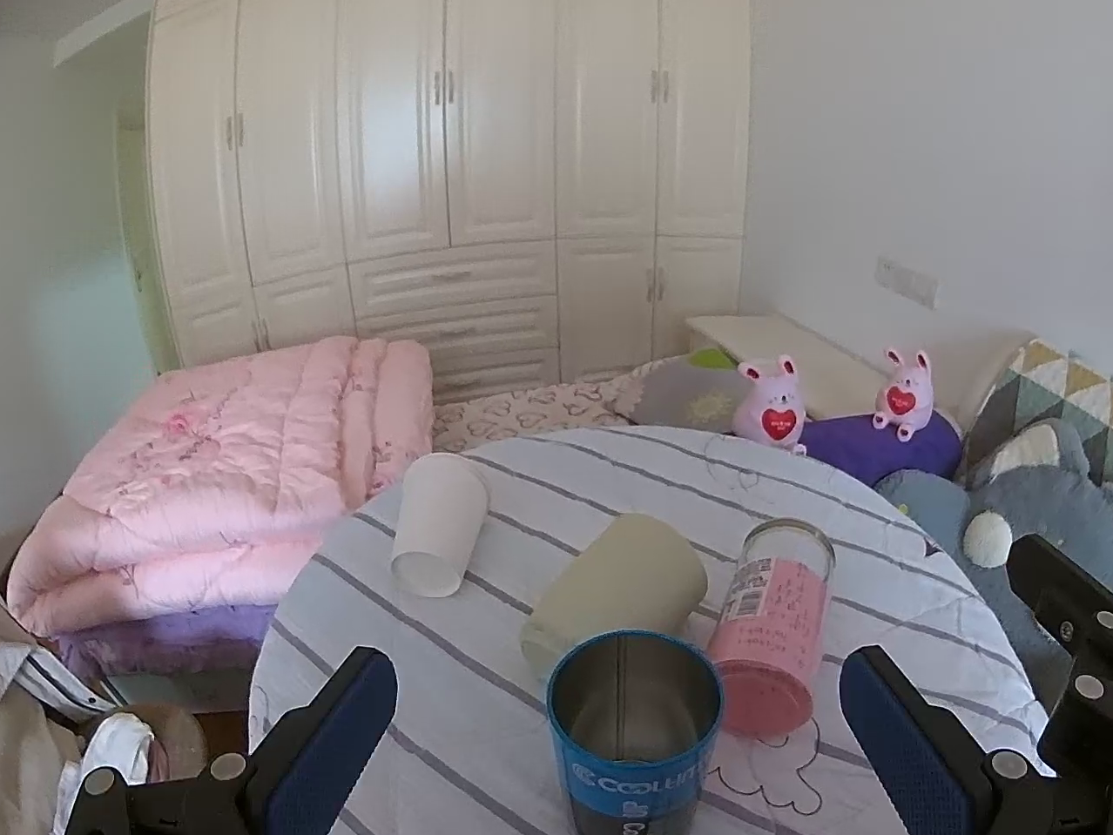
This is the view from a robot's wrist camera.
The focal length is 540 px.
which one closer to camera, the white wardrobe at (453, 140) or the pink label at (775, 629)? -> the pink label
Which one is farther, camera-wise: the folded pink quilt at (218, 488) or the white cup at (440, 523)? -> the folded pink quilt
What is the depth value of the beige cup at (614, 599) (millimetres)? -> about 296 mm
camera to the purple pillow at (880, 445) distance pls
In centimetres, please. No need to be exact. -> about 88 cm
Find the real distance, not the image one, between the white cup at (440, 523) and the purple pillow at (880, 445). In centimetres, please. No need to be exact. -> about 79 cm
